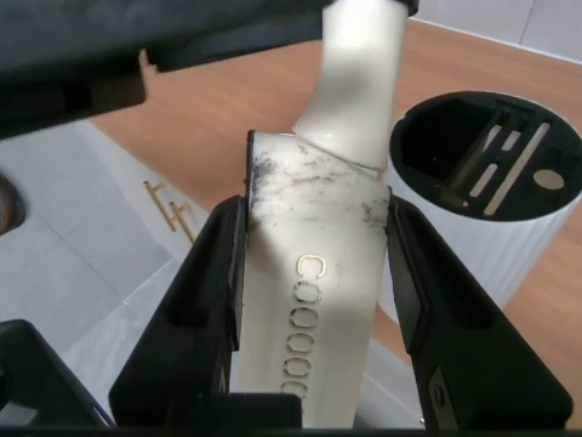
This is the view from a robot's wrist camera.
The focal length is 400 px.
What's the depth of the surface at (x=528, y=389) in this frame in inches? Answer in a sentence.
The surface at (x=528, y=389) is at a depth of 2.7 inches.
What's the range from the camera to the surface at (x=495, y=290) in inches? Answer in a sentence.
The estimated depth of the surface at (x=495, y=290) from the camera is 13.1 inches.
How far off is the surface at (x=374, y=277) from whoever took this picture in inches? Answer in a sentence.
The distance between the lens and the surface at (x=374, y=277) is 5.0 inches.
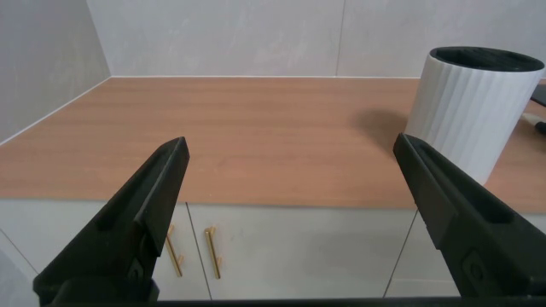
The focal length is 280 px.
What's the depth of the surface at (x=251, y=111) in this frame in inches? Answer in a sentence.
The surface at (x=251, y=111) is at a depth of 28.6 inches.
What's the range from the camera to the surface at (x=244, y=15) in inches? Answer in a sentence.
The estimated depth of the surface at (x=244, y=15) from the camera is 33.3 inches.
How far off is the surface at (x=115, y=72) from whoever took this picture in inches? Answer in a sentence.
The distance between the lens and the surface at (x=115, y=72) is 37.3 inches.
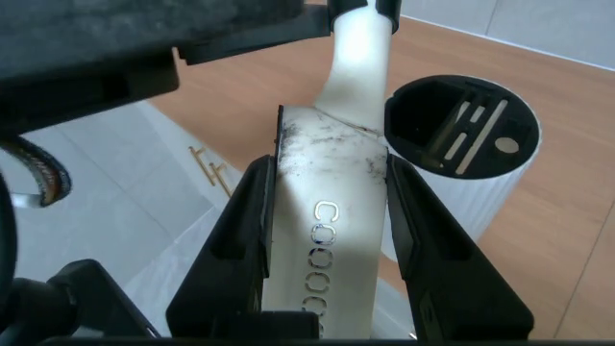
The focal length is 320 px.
What's the depth of the surface at (x=312, y=251) in this frame in inches? Answer in a sentence.
The surface at (x=312, y=251) is at a depth of 4.8 inches.
What's the range from the camera to the surface at (x=258, y=65) in inches? Answer in a sentence.
The estimated depth of the surface at (x=258, y=65) from the camera is 31.7 inches.
How far off is the surface at (x=322, y=152) from whoever took this picture in inches? Answer in a sentence.
The distance between the lens and the surface at (x=322, y=152) is 4.9 inches.
